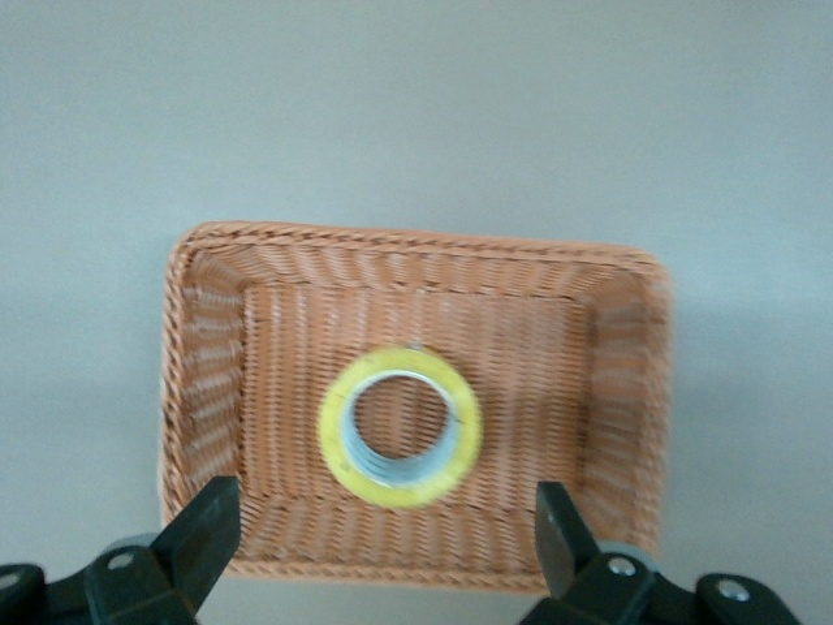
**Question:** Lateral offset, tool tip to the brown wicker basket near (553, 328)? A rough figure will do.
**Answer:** right: 12 centimetres

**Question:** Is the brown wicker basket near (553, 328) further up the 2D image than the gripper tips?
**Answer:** yes

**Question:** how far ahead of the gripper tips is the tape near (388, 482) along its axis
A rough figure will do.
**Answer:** 19 centimetres

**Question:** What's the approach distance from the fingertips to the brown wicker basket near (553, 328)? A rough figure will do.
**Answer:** 24 centimetres

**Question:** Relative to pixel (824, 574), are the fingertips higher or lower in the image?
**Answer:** higher

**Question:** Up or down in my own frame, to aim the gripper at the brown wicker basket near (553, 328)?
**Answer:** up

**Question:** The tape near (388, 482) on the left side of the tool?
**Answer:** yes

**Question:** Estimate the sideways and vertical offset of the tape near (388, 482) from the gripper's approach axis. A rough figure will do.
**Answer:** left: 1 centimetre; down: 7 centimetres

